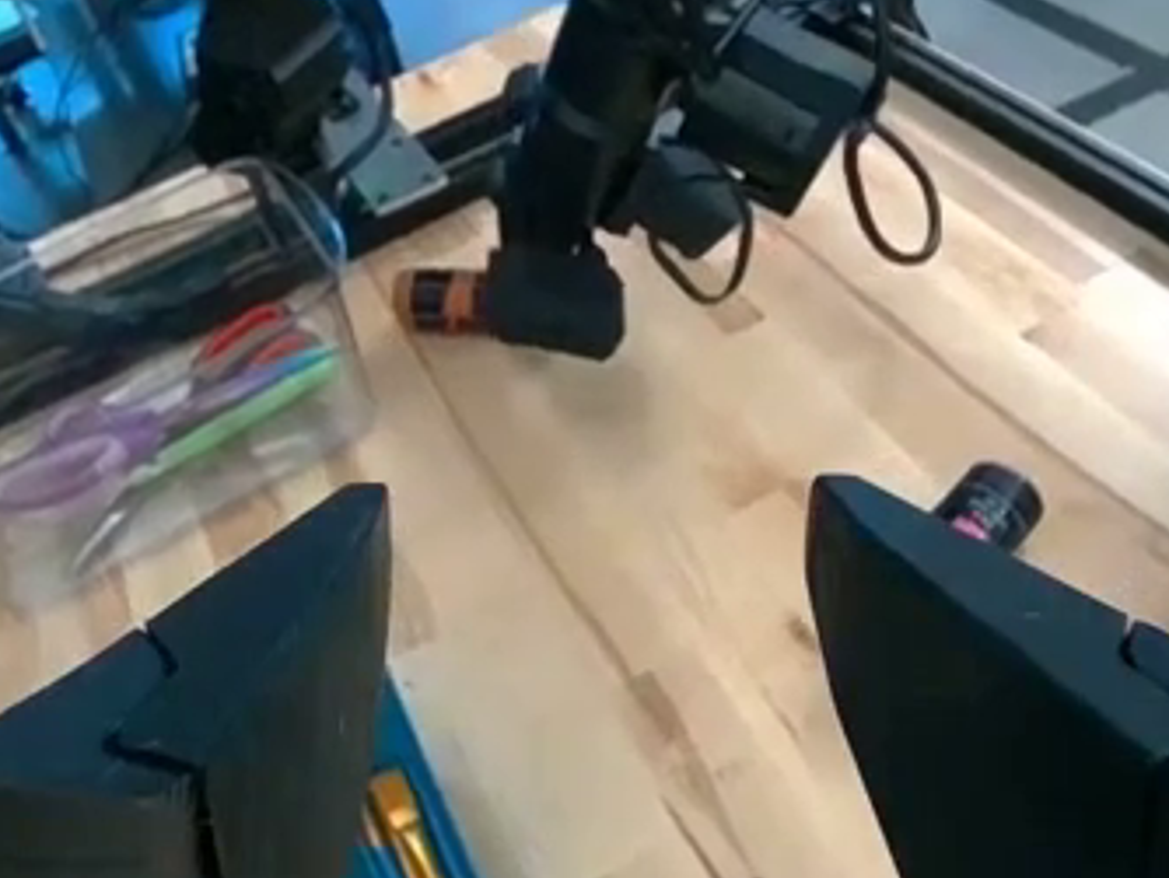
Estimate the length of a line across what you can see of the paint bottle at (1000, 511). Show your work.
True size: about 3.4 cm
Edges: (960, 481), (1030, 534)
Size in pixels = sqrt((1030 - 960)^2 + (534 - 481)^2) = 88 px
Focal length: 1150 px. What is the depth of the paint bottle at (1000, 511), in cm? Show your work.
Distance = focal length * true size / size in pixels = 1150 * 3.4 / 88 = 44.4 cm
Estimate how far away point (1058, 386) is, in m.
0.523
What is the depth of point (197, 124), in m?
0.655
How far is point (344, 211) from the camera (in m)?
0.719
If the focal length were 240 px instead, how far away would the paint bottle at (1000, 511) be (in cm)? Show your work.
Distance = focal length * true size / size in pixels = 240 * 3.4 / 88 = 9.3 cm
